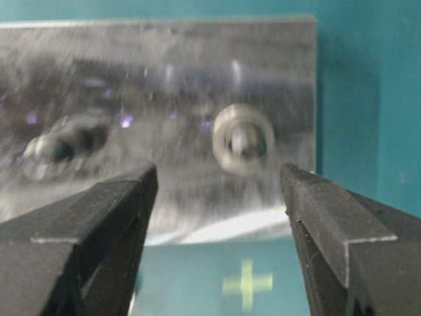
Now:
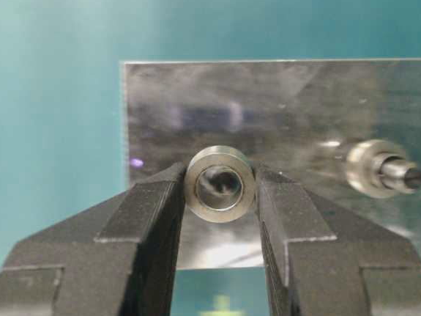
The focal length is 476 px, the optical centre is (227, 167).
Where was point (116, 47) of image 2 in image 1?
out of view
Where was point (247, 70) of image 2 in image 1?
[104, 32]
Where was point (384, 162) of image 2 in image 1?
[234, 133]
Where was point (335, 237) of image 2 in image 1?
on the gripper
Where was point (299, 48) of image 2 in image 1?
[176, 7]
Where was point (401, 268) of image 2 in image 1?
on the gripper
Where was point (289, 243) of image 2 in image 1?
on the gripper
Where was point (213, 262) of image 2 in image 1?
hidden
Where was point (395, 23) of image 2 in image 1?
out of view
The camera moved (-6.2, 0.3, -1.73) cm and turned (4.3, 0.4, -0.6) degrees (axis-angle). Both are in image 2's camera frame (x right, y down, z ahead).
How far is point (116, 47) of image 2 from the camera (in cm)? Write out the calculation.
Same point in image 1: out of view, so can't triangulate
Depth by eye ≈ 24.0 cm
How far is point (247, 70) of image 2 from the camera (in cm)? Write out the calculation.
Same point in image 1: (104, 32)
Lens distortion: small
Corrected for the turn = (104, 32) rotated by (-4.3, -0.4, 0.6) degrees = (104, 68)
Shift in x = 104 - 247 = -143 px
Pixels from centre = 104 - 227 = -123 px
Depth = (focal length · move right - pixels from centre · move ahead) / shift = (476 · (-6.2) - (-123) · (-1.73)) / (-143) = (-2951.2 - 212.79) / (-143) = -3163.99 / (-143) = 22.1 cm
